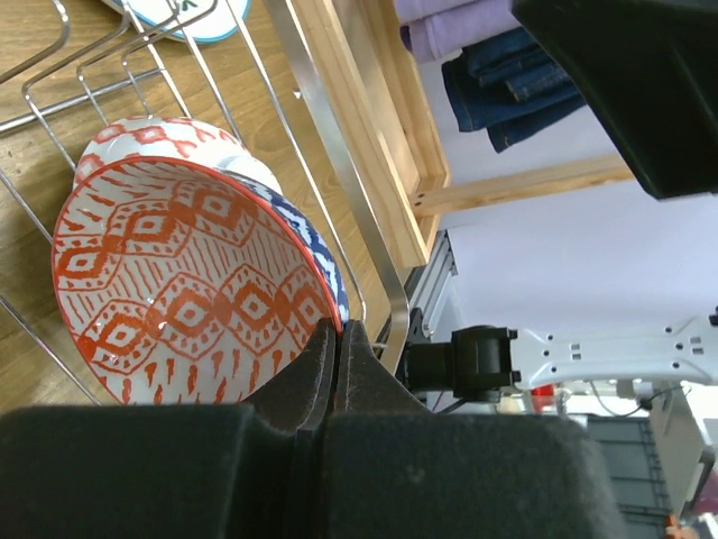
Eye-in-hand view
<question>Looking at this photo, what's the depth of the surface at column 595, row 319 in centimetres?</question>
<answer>81.7 centimeters</answer>
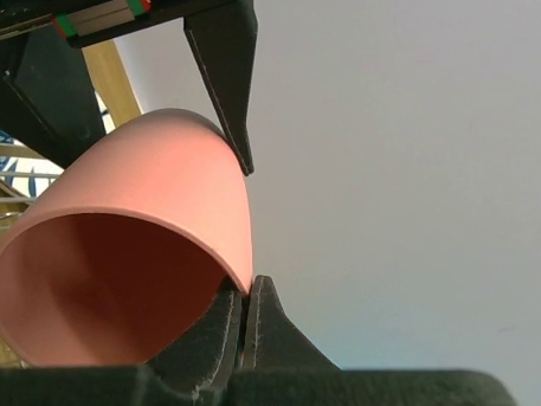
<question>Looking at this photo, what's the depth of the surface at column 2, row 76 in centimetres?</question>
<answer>15.6 centimeters</answer>
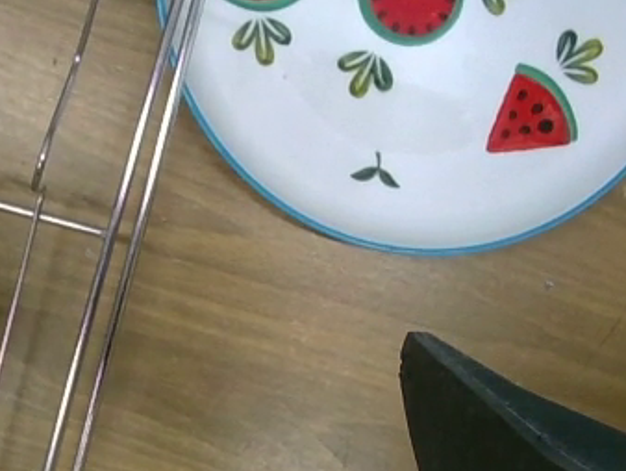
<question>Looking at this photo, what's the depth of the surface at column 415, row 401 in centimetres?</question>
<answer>14.2 centimeters</answer>
